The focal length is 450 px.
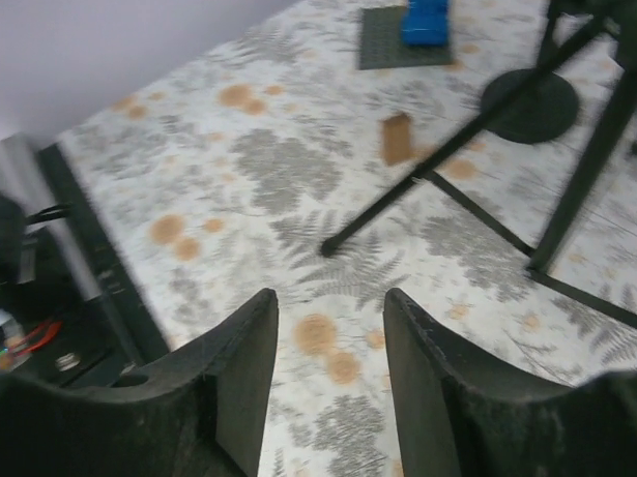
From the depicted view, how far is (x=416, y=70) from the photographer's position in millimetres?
582

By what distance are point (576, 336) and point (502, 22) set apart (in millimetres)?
451

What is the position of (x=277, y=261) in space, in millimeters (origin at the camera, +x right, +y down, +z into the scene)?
(-42, 23, 461)

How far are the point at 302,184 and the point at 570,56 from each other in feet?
1.072

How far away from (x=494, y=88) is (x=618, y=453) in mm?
562

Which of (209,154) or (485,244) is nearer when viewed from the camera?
(485,244)

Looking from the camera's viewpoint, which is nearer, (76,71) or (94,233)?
(94,233)

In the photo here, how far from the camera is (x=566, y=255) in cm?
41.2

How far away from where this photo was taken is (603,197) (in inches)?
17.26

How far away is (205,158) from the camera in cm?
55.8

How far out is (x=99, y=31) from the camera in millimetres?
624

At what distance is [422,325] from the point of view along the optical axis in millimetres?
105

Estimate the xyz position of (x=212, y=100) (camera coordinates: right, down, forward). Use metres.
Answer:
(-0.144, -0.188, 0.615)

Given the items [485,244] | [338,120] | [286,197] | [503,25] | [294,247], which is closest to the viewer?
[485,244]

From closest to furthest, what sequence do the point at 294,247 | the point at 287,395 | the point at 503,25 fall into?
the point at 287,395
the point at 294,247
the point at 503,25

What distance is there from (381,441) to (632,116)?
0.930ft

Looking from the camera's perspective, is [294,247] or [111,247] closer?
[294,247]

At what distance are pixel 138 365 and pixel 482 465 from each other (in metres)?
0.426

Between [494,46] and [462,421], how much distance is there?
0.632m

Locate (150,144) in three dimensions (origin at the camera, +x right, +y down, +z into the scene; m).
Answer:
(-0.218, -0.122, 0.589)

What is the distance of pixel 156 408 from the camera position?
2.04 inches

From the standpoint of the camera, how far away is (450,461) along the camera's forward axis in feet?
0.220

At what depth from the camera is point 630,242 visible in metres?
0.408
